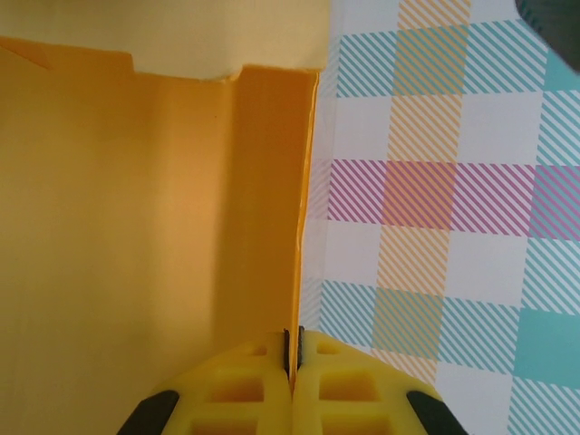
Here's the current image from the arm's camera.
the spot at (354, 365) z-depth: 70 millimetres
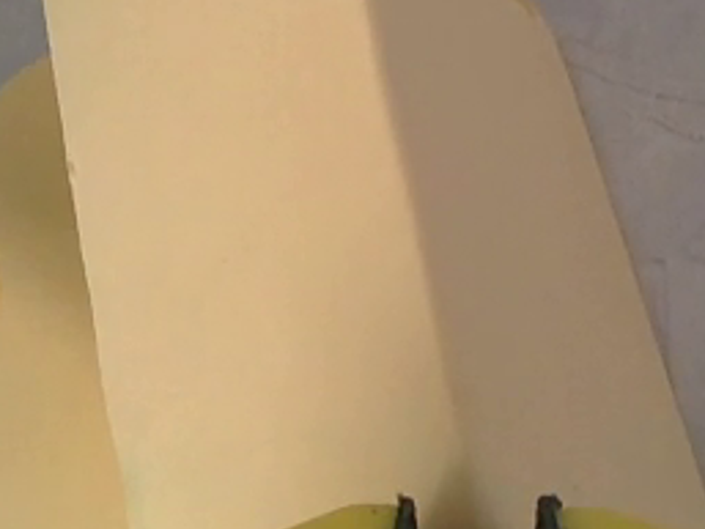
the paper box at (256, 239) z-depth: 110 millimetres
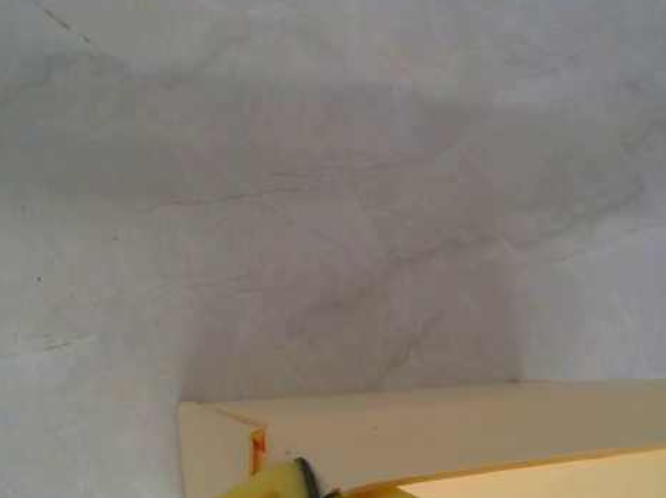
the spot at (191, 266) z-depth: 209 millimetres
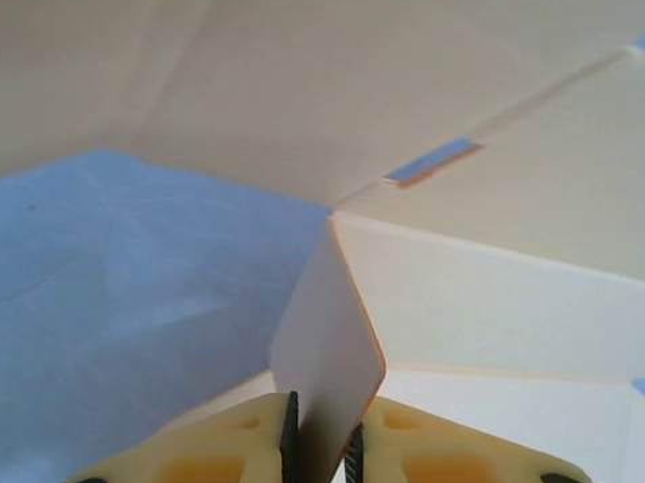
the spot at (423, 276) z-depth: 135 millimetres
